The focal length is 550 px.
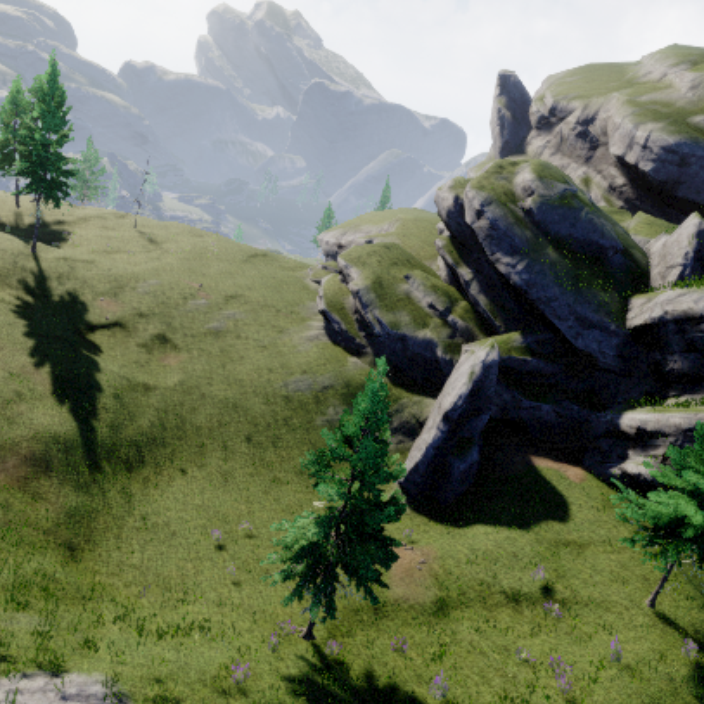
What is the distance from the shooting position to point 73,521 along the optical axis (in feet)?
80.5

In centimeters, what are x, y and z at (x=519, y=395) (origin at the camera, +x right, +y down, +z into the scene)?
(992, 234, 3457)

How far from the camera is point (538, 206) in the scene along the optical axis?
115ft

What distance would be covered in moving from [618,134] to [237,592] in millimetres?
52800

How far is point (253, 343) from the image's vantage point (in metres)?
40.6

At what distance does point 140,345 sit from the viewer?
37898 millimetres

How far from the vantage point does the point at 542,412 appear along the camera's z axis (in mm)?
34247

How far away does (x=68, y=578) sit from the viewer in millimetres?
21601

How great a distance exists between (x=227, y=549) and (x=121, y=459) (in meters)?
7.91

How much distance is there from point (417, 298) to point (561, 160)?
34.3m

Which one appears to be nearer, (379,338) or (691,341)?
(691,341)

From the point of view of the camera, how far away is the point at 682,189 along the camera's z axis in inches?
1948

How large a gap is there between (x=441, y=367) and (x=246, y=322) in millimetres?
15484

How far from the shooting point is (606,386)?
35.1m

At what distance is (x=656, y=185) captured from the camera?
50.3 m

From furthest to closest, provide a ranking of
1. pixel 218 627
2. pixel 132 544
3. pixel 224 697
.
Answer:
pixel 132 544 → pixel 218 627 → pixel 224 697

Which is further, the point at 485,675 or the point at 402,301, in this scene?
the point at 402,301

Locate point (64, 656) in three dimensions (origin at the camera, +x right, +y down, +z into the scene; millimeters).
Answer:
(-8168, 8480, 16312)

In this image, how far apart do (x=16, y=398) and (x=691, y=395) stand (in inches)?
1323

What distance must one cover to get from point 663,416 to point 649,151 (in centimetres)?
3295

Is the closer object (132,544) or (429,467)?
(132,544)

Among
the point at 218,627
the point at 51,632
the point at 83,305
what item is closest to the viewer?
the point at 51,632

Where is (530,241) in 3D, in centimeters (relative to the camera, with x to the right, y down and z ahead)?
(1092, -702, 3448)
